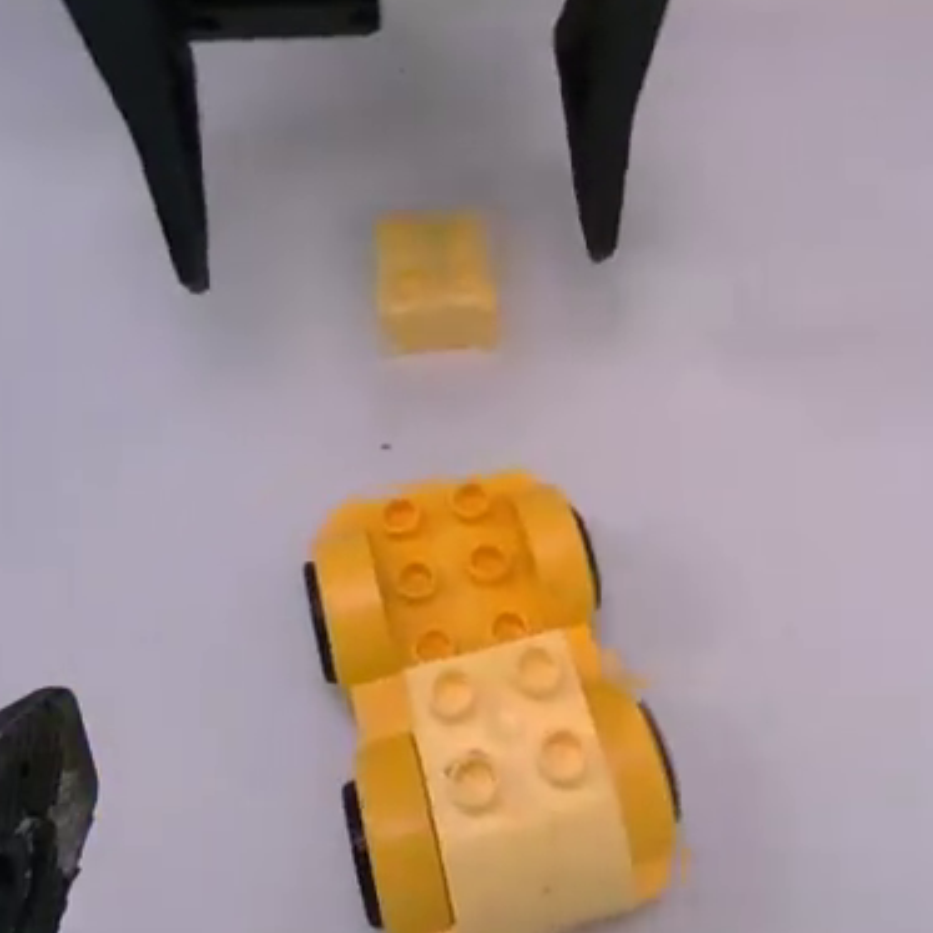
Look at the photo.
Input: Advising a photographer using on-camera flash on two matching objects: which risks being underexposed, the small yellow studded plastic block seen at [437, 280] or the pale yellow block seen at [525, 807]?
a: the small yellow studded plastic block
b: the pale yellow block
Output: a
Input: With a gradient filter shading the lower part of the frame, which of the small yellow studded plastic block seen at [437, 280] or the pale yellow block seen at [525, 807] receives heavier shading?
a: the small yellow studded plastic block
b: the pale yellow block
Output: b
